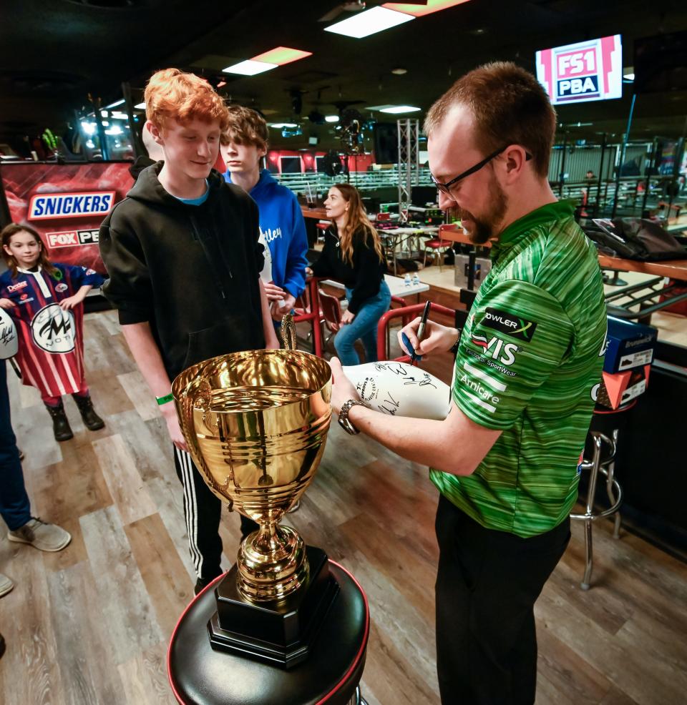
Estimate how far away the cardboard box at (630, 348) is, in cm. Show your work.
Opposite edges: (612, 316), (612, 374)
True size ~ 21.4 cm
Apparent size = 374 - 316 = 58 px
Focal length ~ 470 px
Distance = focal length * true size / apparent size = 470 * 21.4 / 58 = 173.4 cm
